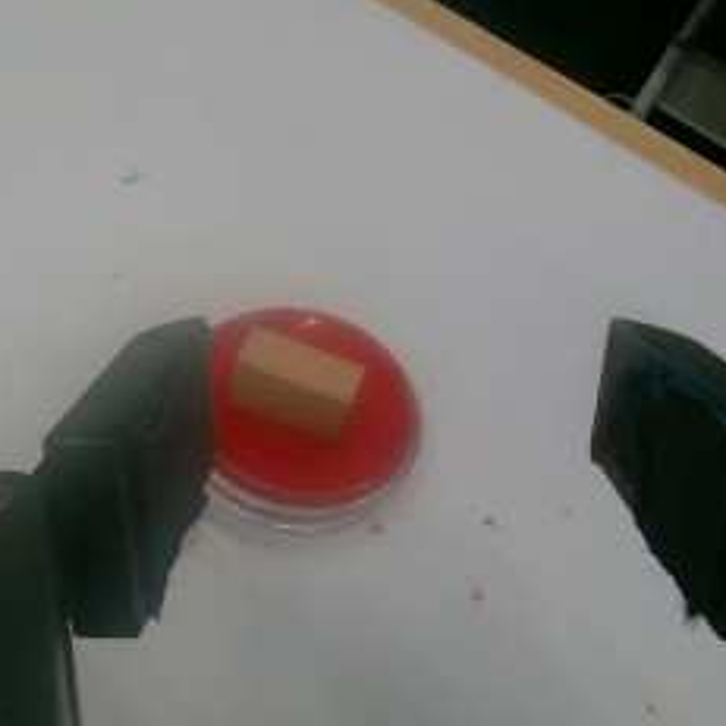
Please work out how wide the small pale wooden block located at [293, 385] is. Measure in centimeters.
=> 2.4 centimeters.
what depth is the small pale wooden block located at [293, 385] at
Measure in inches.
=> 7.6 inches.
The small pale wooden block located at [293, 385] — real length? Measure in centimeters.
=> 3.4 centimeters.
